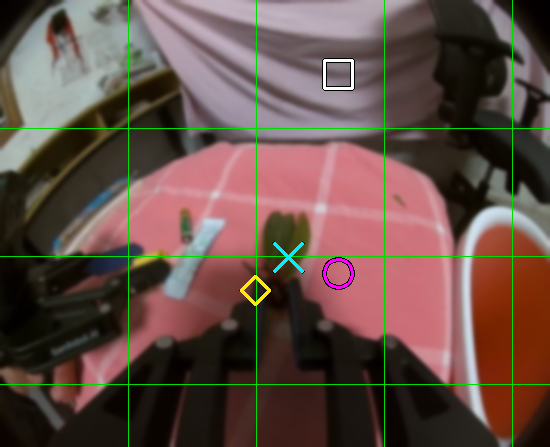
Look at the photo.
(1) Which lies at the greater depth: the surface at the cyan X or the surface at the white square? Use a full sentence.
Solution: Of the surface at the cyan X and the surface at the white square, the one with the larger depth is the surface at the white square.
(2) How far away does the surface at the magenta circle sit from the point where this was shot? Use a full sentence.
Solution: The surface at the magenta circle is at a depth of 12.6 cm.
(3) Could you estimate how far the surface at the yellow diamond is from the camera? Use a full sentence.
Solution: The range from the camera to the surface at the yellow diamond is 9.9 cm.
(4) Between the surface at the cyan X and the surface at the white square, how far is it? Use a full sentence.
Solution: Taking depth into account, the surface at the white square and the surface at the cyan X are 80.8 cm apart.
